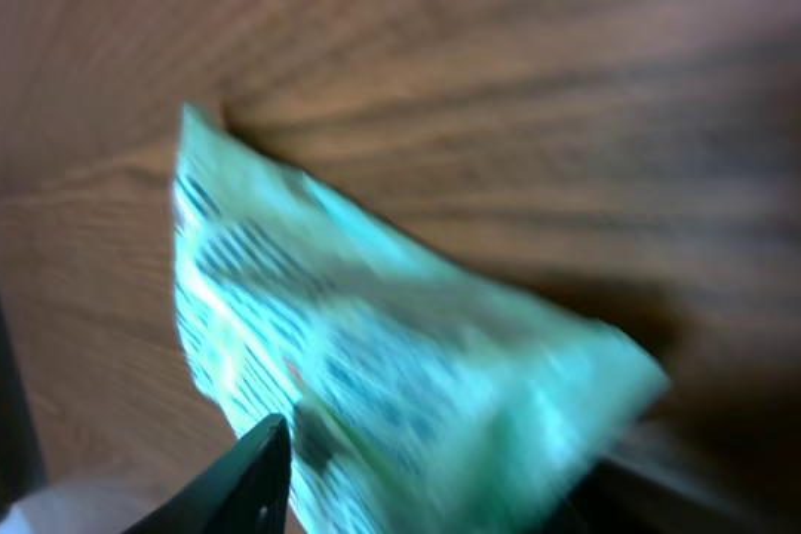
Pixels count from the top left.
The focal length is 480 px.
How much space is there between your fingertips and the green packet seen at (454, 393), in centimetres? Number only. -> 2.4
